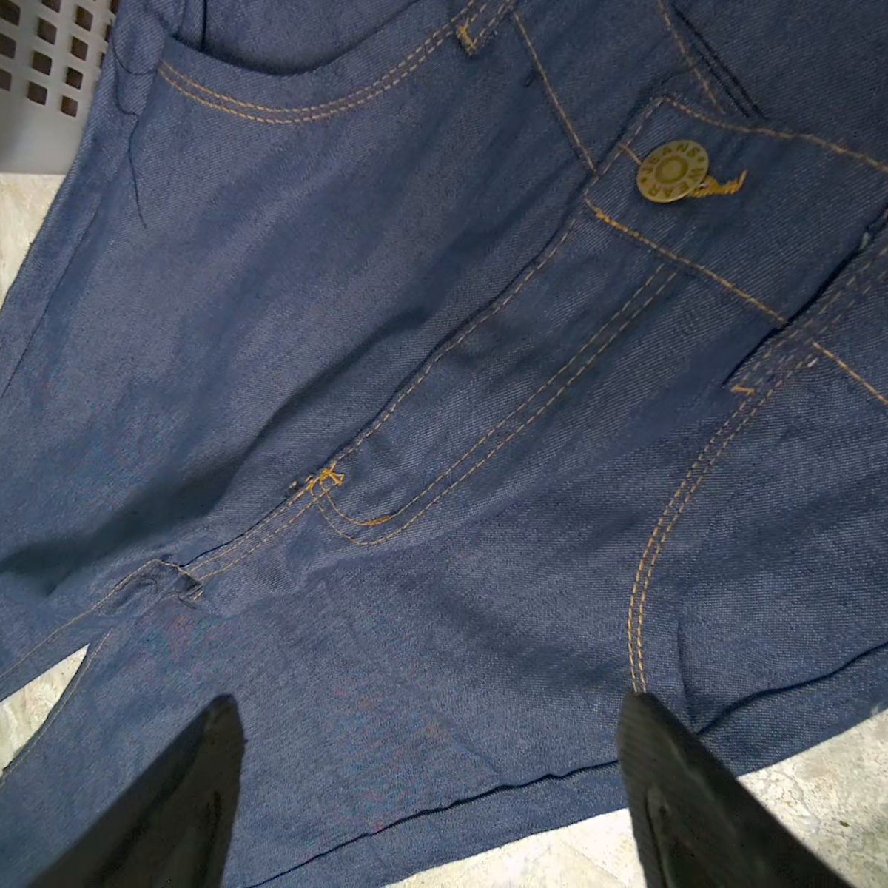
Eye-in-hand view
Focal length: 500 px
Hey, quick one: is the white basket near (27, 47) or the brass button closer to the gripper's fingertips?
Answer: brass button
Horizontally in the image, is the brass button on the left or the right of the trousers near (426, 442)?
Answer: right
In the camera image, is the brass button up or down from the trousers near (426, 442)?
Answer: up
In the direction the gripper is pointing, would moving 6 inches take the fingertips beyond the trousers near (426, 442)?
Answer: Yes.
